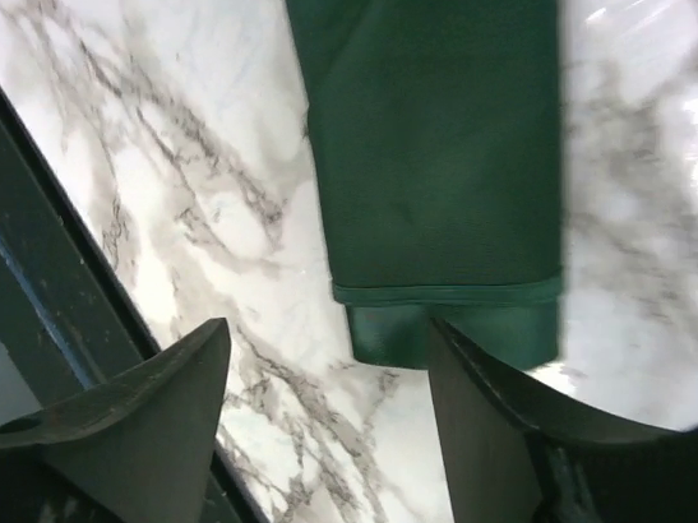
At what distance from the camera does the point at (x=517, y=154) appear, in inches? 6.0 in.
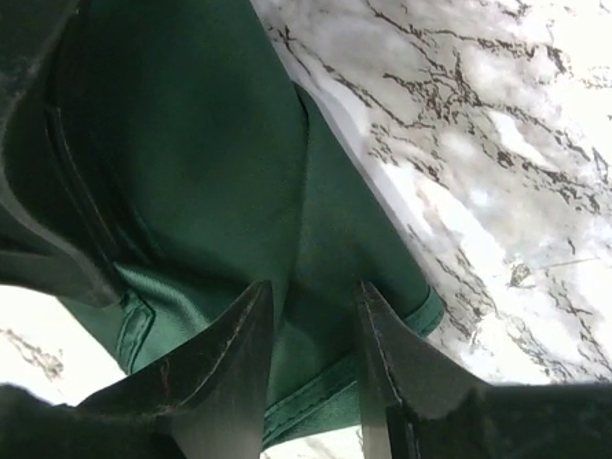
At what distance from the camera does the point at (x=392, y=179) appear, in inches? 6.0 in.
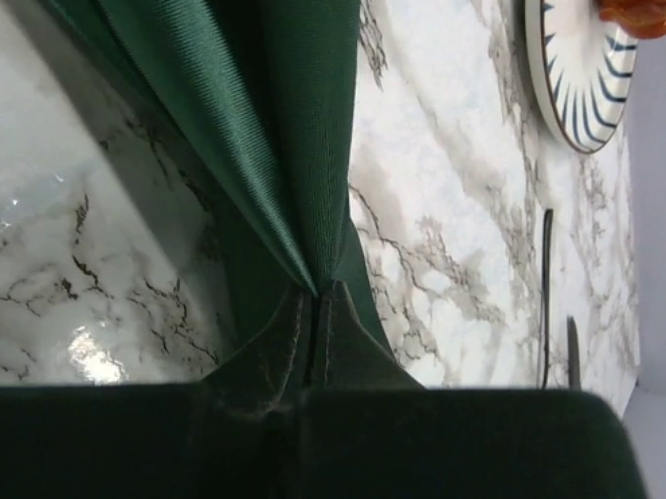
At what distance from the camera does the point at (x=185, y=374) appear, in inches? 7.0 in.
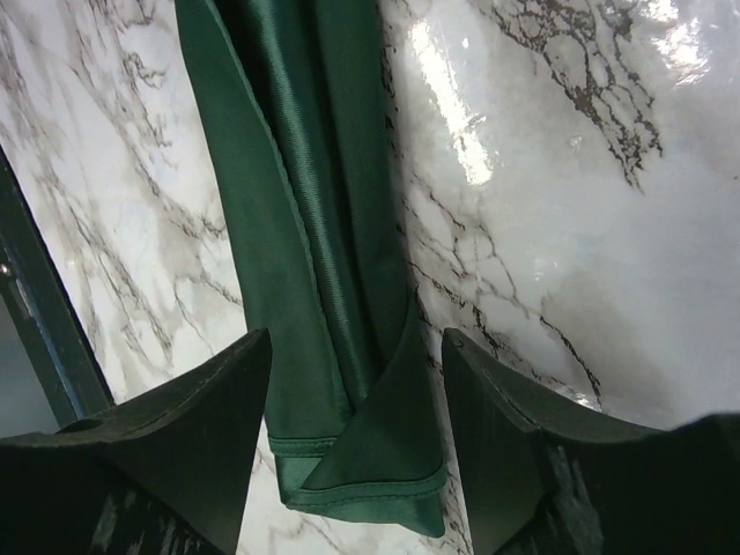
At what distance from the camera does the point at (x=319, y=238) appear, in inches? 6.0 in.
